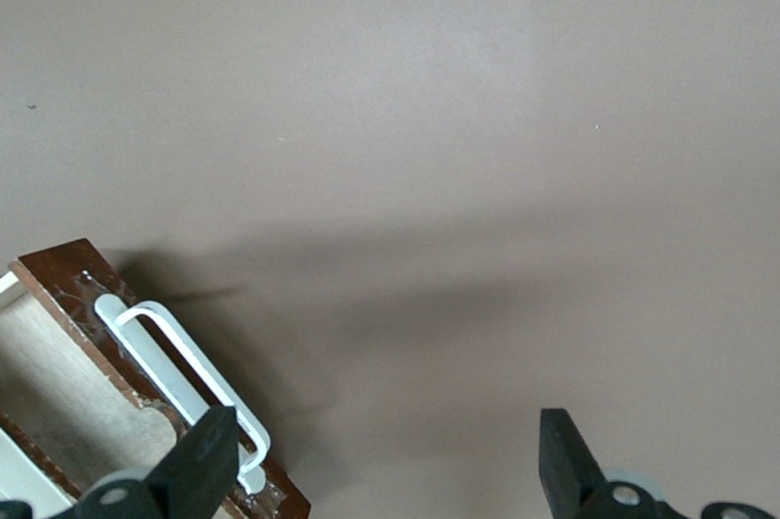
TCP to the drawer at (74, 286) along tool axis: 0.259 meters
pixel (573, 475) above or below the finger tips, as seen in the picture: below
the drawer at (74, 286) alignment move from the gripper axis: left 0.276 meters and down 0.041 meters
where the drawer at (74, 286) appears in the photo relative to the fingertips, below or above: above
